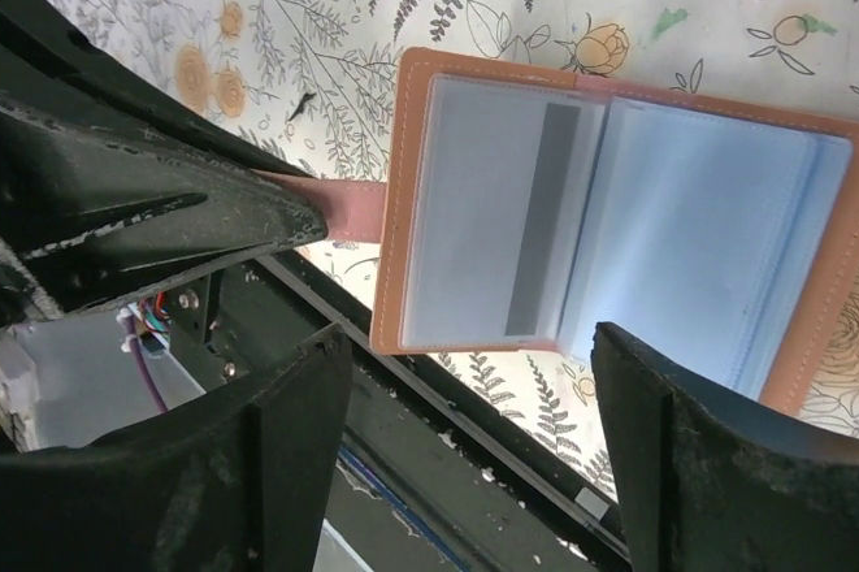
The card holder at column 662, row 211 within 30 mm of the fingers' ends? no
